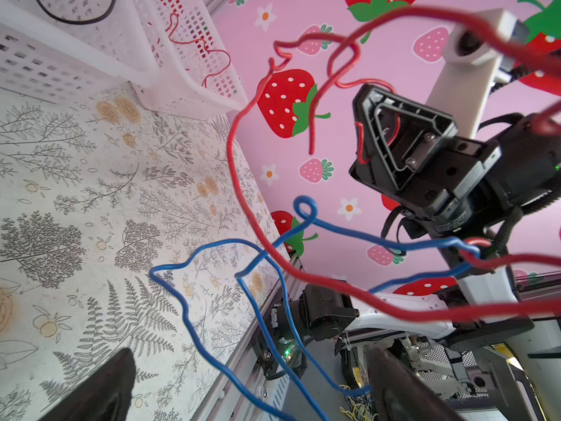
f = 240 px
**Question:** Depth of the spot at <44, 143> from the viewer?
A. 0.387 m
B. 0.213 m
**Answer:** B

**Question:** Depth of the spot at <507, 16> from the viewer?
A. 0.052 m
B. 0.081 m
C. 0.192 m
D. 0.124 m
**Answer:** C

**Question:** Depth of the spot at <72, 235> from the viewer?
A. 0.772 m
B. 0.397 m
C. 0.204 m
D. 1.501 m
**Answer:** C

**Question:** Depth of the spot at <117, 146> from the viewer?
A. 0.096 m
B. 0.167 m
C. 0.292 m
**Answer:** C

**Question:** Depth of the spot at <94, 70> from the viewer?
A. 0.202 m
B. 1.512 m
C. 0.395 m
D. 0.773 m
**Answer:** A

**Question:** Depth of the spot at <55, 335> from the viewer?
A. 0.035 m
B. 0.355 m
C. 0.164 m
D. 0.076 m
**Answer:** C

